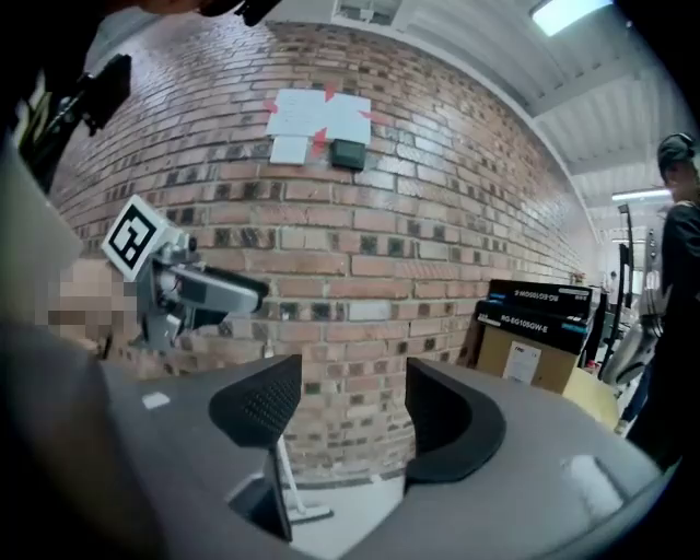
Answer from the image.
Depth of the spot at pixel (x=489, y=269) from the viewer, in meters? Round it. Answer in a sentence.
The camera sees the spot at pixel (x=489, y=269) at a depth of 0.52 meters.

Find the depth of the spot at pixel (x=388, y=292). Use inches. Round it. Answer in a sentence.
The z-distance from the camera to the spot at pixel (x=388, y=292) is 17 inches.

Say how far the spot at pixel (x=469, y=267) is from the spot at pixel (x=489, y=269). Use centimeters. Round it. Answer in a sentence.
In the real scene, the spot at pixel (x=469, y=267) and the spot at pixel (x=489, y=269) are separated by 12 centimeters, point to point.

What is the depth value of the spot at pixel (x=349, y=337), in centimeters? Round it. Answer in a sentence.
The camera sees the spot at pixel (x=349, y=337) at a depth of 43 centimeters.

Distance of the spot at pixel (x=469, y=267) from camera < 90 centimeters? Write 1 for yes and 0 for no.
1

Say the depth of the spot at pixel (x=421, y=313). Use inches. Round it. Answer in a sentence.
The range from the camera to the spot at pixel (x=421, y=313) is 18 inches.

